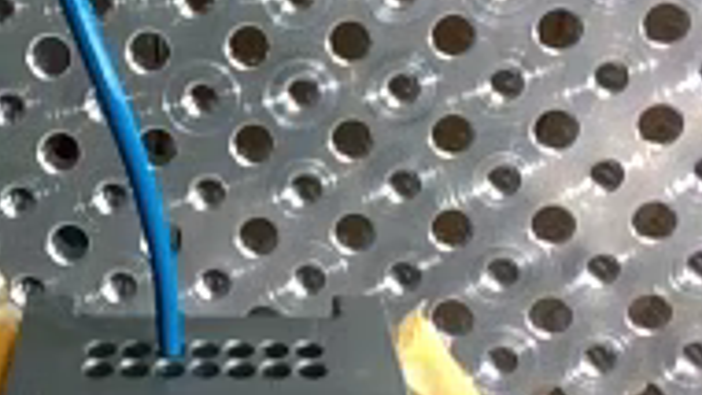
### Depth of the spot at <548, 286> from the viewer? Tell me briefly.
The spot at <548, 286> lies at roughly 24.0 centimetres from the camera.

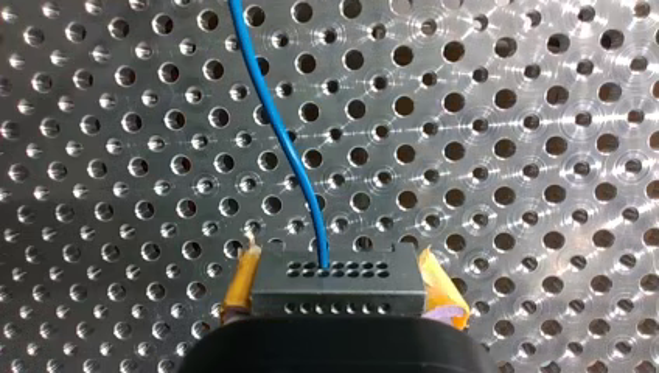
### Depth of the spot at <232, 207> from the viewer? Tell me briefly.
The spot at <232, 207> lies at roughly 21.5 centimetres from the camera.

